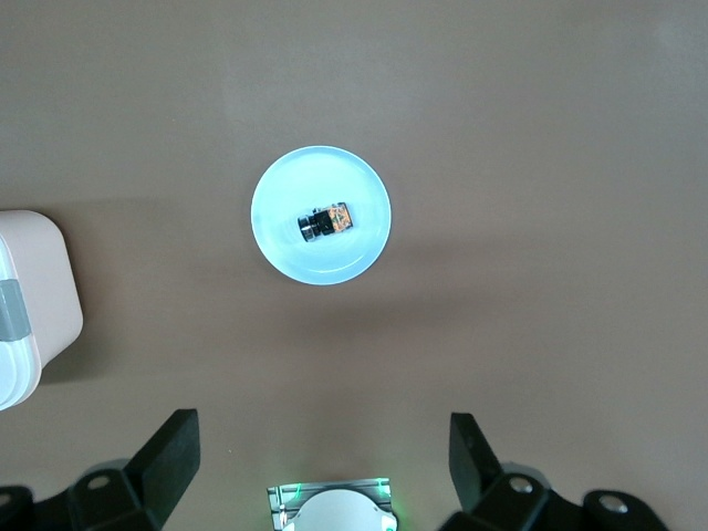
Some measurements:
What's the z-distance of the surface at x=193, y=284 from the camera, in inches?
about 23.8in
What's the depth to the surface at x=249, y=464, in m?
about 0.675m
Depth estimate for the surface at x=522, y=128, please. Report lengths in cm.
about 56.0cm
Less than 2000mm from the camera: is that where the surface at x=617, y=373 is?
yes
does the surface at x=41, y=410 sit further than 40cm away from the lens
yes
